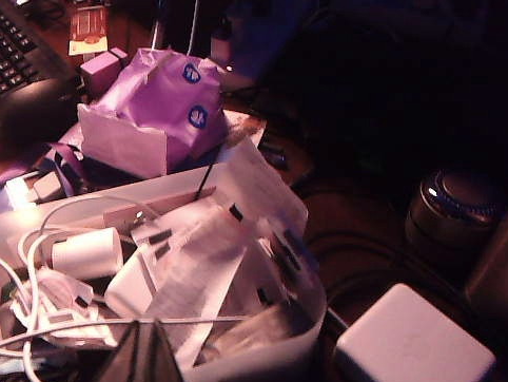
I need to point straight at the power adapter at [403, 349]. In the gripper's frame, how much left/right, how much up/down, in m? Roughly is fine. Right: 0.15 metres / down: 0.21 metres
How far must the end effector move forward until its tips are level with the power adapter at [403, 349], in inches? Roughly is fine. 6 inches
